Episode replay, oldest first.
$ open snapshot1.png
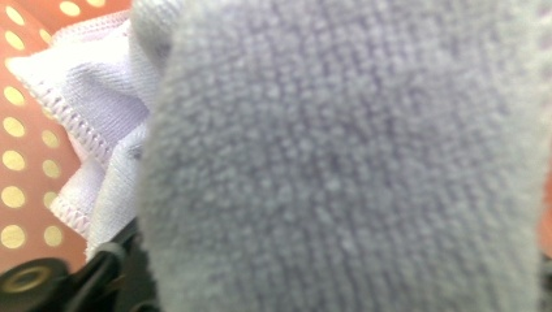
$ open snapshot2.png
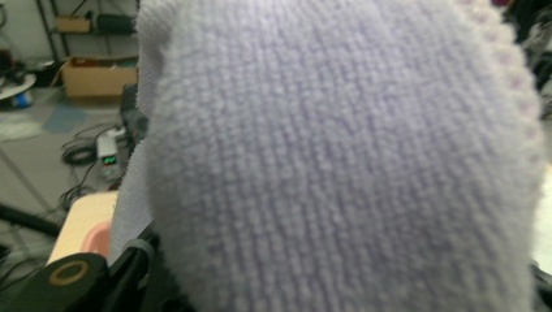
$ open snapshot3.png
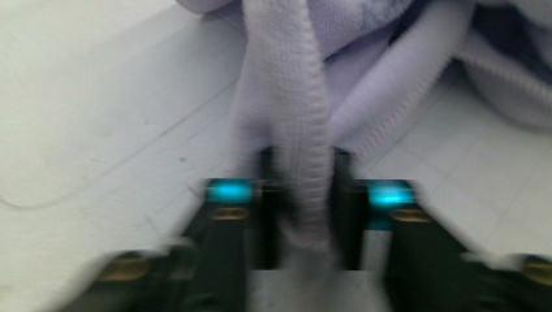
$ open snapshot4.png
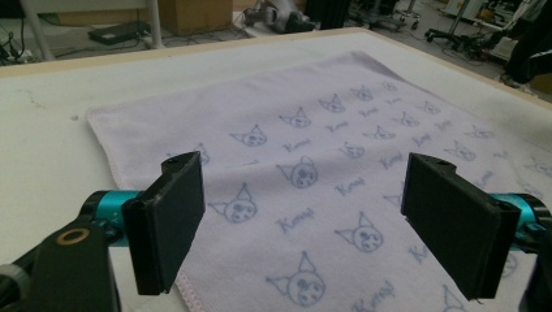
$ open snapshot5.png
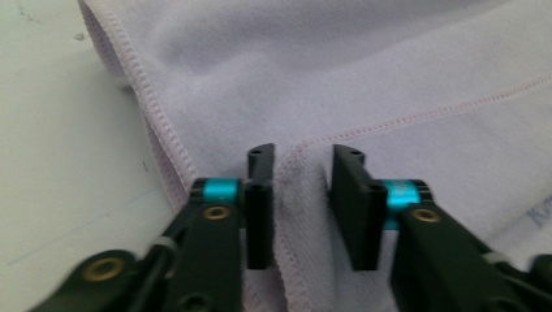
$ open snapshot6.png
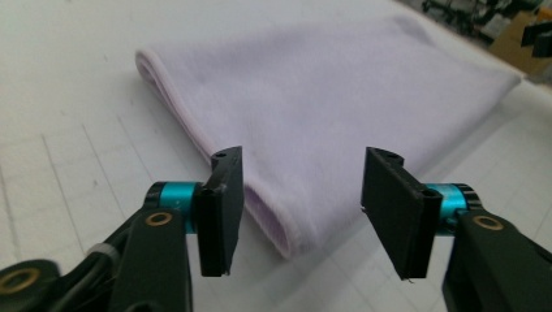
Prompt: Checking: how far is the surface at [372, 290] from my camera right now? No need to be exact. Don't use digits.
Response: six inches

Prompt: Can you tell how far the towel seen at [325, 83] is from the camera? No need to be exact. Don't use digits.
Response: ten inches

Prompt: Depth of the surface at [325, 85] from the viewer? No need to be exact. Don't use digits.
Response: ten inches

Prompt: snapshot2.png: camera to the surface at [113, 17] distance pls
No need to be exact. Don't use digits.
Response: eighty-seven inches

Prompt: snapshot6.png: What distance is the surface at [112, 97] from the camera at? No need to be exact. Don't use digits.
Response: seven inches

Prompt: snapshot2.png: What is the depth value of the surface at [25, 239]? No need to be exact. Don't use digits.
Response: forty-three inches

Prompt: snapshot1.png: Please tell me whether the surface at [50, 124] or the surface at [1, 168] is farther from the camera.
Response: the surface at [50, 124]

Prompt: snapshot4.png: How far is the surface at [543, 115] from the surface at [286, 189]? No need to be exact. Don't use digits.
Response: sixteen inches

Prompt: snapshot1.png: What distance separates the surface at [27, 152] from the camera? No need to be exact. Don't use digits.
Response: five inches

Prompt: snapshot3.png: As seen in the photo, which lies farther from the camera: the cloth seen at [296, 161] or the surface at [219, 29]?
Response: the surface at [219, 29]

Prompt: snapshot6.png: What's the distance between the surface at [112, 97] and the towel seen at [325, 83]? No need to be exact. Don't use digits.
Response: seven inches

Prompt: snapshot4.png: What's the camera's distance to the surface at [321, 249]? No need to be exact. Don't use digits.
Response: seven inches

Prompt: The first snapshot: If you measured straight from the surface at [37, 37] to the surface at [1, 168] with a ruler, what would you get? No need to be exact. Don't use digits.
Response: three inches

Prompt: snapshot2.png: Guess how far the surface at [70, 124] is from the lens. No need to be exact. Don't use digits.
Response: eighty-three inches

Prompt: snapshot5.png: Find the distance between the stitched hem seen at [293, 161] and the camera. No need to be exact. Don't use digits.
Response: four inches

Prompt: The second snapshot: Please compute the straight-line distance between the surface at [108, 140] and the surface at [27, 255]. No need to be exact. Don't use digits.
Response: twenty-eight inches

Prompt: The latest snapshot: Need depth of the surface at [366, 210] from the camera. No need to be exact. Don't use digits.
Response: four inches

